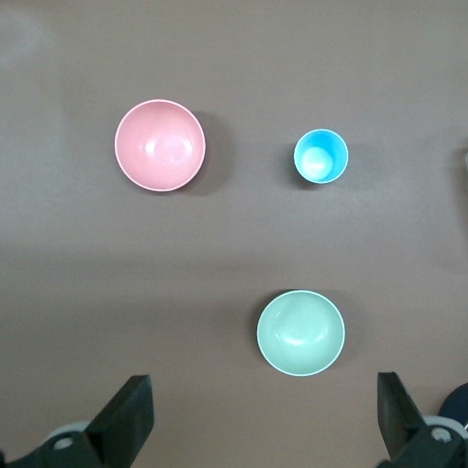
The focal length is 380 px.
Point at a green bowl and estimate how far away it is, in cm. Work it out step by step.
Location: (301, 324)
Edge pixels: (257, 332), (344, 332)
Span in pixels = 344 - 257 = 87 px
Real span ≈ 13.9 cm
Depth = focal length * real span / span in pixels = 380 * 13.9 / 87 = 60.7 cm
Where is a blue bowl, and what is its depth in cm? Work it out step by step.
Location: (321, 155)
Edge pixels: (321, 129), (321, 183)
Span in pixels = 183 - 129 = 54 px
Real span ≈ 8.3 cm
Depth = focal length * real span / span in pixels = 380 * 8.3 / 54 = 58.4 cm
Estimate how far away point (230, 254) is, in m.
0.626
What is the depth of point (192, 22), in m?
0.600
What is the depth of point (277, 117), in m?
0.611
